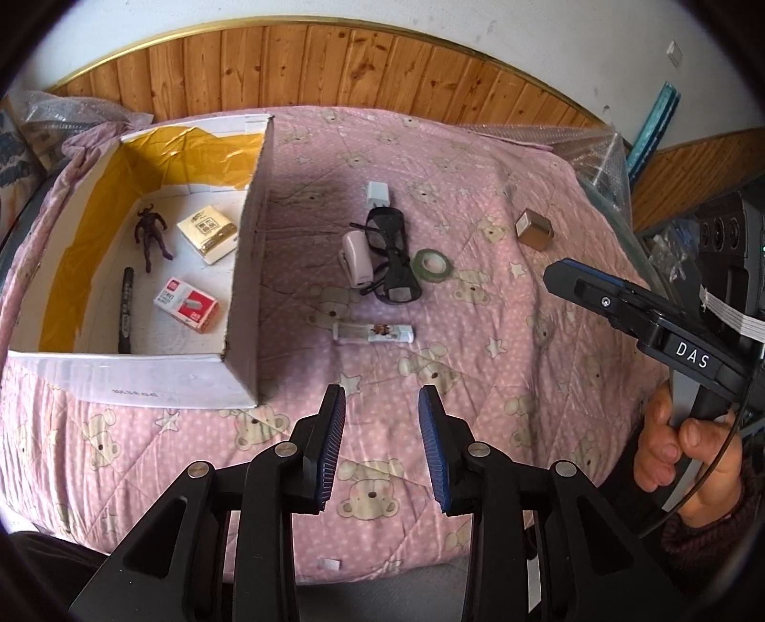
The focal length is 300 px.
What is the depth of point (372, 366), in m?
0.282
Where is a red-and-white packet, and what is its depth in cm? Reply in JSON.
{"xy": [188, 305], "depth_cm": 24.9}
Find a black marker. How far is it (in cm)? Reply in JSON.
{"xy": [125, 311], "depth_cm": 23.0}
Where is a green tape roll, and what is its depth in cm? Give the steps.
Location: (431, 264)
Edges: (411, 259), (452, 273)
Apparent size = √((452 − 411)² + (273 − 259)²) = 43 px
Actual size ≈ 5.4 cm
Distance = focal length × actual size ÷ apparent size = 300 × 5.4 ÷ 43 = 37.7 cm
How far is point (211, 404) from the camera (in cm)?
21.1
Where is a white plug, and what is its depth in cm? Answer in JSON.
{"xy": [378, 194], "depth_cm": 38.6}
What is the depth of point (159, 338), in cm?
24.1
